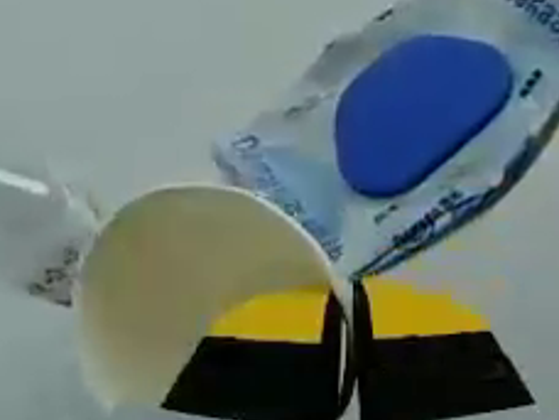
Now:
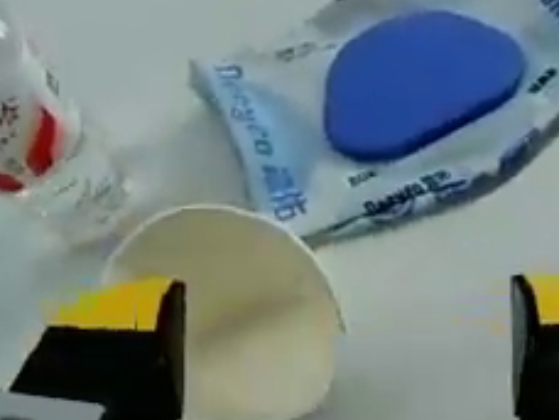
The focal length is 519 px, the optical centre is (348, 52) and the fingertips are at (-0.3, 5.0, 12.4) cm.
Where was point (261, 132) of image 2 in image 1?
[287, 193]
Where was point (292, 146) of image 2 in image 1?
[318, 198]
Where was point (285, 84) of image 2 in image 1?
[298, 142]
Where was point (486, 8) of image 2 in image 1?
[466, 23]
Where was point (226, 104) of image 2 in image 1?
[249, 175]
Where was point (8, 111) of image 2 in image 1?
[71, 253]
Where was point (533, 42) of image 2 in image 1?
[515, 47]
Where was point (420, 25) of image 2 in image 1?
[408, 55]
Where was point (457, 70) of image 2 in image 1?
[450, 90]
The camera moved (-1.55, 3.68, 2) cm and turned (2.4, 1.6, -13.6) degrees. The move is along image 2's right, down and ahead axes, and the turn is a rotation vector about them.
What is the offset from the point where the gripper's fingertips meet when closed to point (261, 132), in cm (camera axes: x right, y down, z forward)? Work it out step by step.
Match in image 1: (287, 193)
Lens distortion: small
With the camera's turn undone = (287, 193) rotated by (-2.4, -1.6, 13.6) degrees = (237, 197)
Parallax in y = 197 − 132 = 65 px
Pixels from centre = 197 − 52 = 145 px
Depth = (focal length × move down − pixels from centre × move ahead) / parallax = (519 × 3.68 − 145 × 2) / 65 = (1909.92 − 290) / 65 = 1619.92 / 65 = 24.9 cm
Right of the camera = (x − centre x) × depth / focal length = (261 − 348) × 24.9 / 519 = -4.2 cm
Down from the camera = (y − centre y) × depth / focal length = (132 − 52) × 24.9 / 519 = 3.8 cm
Offset = (right, down, depth) − fingertips = (-4.2, 3.8, 24.9) − (-0.3, 5.0, 12.4) = (-3.9, -1.2, 12.5) cm
Between the fingers? no
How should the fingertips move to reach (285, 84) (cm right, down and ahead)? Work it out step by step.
Match in image 1: (298, 142)
Lens distortion: small
With the camera's turn undone = (298, 142) rotated by (-2.4, -1.6, 13.6) degrees = (260, 149)
Parallax in y = 149 − 84 = 65 px
Pixels from centre = 149 − 52 = 97 px
Depth = (focal length × move down − pixels from centre × move ahead) / parallax = (519 × 3.68 − 97 × 2) / 65 = (1909.92 − 194) / 65 = 1715.92 / 65 = 26.4 cm
Right of the camera = (x − centre x) × depth / focal length = (285 − 348) × 26.4 / 519 = -3.2 cm
Down from the camera = (y − centre y) × depth / focal length = (84 − 52) × 26.4 / 519 = 1.6 cm
Offset = (right, down, depth) − fingertips = (-3.2, 1.6, 26.4) − (-0.3, 5.0, 12.4) = (-2.9, -3.4, 14.0) cm
Between the fingers? no
